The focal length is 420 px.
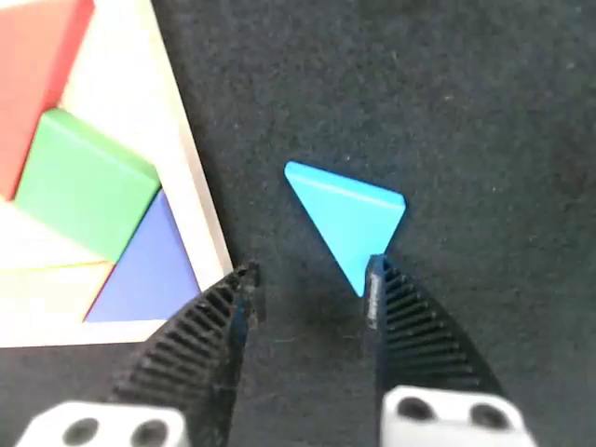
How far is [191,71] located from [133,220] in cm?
4.9

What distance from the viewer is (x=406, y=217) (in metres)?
0.134

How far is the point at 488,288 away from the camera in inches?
5.69

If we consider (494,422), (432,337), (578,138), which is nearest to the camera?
(494,422)

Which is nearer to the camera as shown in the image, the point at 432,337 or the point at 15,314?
the point at 432,337

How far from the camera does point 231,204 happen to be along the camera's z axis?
136 mm

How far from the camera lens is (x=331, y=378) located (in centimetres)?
17.2

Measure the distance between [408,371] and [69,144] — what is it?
4.28 inches

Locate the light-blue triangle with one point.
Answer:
(349, 208)

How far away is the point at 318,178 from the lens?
0.416 ft

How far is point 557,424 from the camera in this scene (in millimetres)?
175

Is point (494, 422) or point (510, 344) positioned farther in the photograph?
point (510, 344)

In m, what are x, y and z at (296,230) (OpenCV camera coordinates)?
(0.001, 0.004, 0.139)

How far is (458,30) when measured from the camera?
10.7cm

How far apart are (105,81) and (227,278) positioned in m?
0.065

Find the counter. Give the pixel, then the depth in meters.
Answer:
(465,93), 0.115 meters

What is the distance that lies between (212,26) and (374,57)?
0.142 feet

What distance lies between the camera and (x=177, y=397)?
0.082 m

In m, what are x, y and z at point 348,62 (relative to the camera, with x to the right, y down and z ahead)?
(0.015, -0.041, 0.113)
